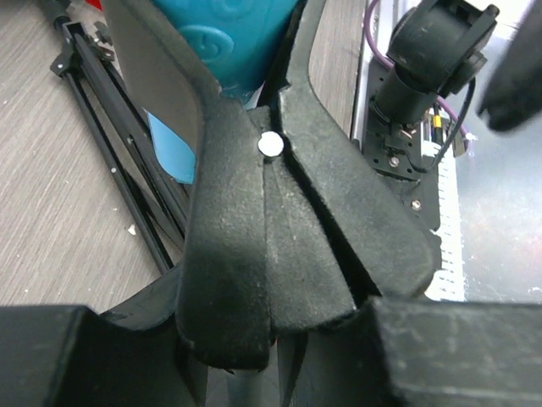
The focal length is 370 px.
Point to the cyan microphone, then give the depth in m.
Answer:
[229,42], 0.078 m

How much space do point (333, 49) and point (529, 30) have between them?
1.578ft

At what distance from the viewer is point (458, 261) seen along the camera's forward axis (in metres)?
0.39

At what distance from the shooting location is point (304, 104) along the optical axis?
0.228ft

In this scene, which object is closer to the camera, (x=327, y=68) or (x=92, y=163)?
(x=92, y=163)

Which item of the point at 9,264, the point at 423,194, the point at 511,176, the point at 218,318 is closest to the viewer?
the point at 218,318

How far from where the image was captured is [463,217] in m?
0.42

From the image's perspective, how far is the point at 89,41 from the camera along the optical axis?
0.36 meters

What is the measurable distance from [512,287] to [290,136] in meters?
0.41

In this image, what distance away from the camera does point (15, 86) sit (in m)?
0.38

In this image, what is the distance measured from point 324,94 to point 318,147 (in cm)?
42.9

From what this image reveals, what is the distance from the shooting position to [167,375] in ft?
0.19

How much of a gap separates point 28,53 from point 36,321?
0.49m

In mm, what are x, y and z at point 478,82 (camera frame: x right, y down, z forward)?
(293, -171, 533)

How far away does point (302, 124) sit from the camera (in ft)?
0.22

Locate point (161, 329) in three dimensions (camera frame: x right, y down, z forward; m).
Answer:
(-0.018, 0.020, 0.058)

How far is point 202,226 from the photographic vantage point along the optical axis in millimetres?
57

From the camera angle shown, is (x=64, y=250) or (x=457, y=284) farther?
(x=457, y=284)
